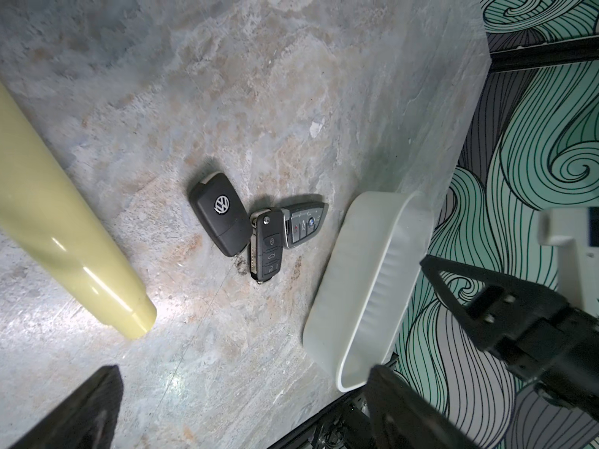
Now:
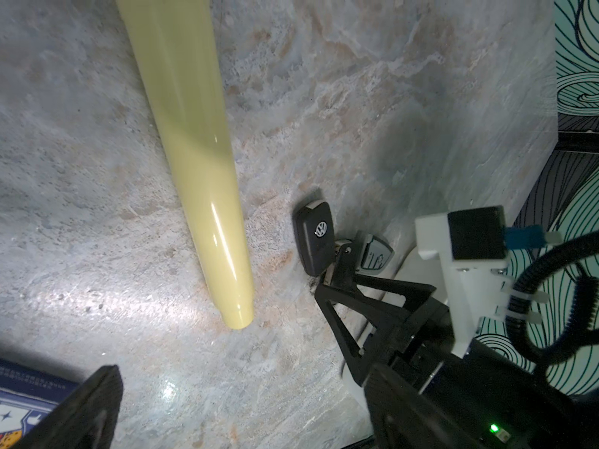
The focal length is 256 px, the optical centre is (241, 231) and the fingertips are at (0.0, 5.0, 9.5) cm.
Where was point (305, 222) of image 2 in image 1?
[198, 200]
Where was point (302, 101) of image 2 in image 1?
[156, 57]
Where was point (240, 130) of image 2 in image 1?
[72, 106]
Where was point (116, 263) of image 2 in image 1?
out of view
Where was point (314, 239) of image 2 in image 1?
[216, 218]
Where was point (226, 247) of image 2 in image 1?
[77, 259]
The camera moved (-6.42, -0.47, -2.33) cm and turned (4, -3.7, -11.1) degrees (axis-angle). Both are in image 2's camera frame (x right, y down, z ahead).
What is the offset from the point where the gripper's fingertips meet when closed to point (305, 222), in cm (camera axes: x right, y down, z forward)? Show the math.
Match in image 1: (198, 200)
Lens distortion: small
With the camera's turn undone = (198, 200) rotated by (-4, 3.7, 11.1) degrees = (220, 212)
Disparity in x = 220 − 305 = -85 px
Pixels from centre = 220 − 241 = -21 px
Depth = (focal length × move right − pixels from centre × move ahead) ÷ disparity = (256 × (-6.42) − (-21) × (-2.33)) ÷ (-85) = (-1643.52 − 48.93) ÷ (-85) = -1692.45 ÷ (-85) = 19.9 cm
Right of the camera = (x − centre x) × depth ÷ focal length = (305 − 241) × 19.9 ÷ 256 = 5.0 cm
Down from the camera = (y − centre y) × depth ÷ focal length = (222 − 231) × 19.9 ÷ 256 = -0.7 cm
From the fingertips = (right, down, depth) − fingertips = (5.0, -0.7, 19.9) − (0.0, 5.0, 9.5) = (5.0, -5.7, 10.4) cm
Between the fingers? no
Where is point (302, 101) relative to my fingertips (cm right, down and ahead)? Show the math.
Match in image 1: (156, 57)
Lens distortion: small
With the camera's turn undone = (156, 57) rotated by (-4, 3.7, 11.1) degrees = (208, 74)
Disparity in x = 208 − 302 = -94 px
Pixels from centre = 208 − 241 = -33 px
Depth = (focal length × move right − pixels from centre × move ahead) ÷ disparity = (256 × (-6.42) − (-33) × (-2.33)) ÷ (-94) = (-1643.52 − 76.89) ÷ (-94) = -1720.41 ÷ (-94) = 18.3 cm
Right of the camera ≈ 4.4 cm
Down from the camera ≈ -8.7 cm
From the fingertips = (right, down, depth) − fingertips = (4.4, -8.7, 18.3) − (0.0, 5.0, 9.5) = (4.4, -13.7, 8.8) cm
Between the fingers? no
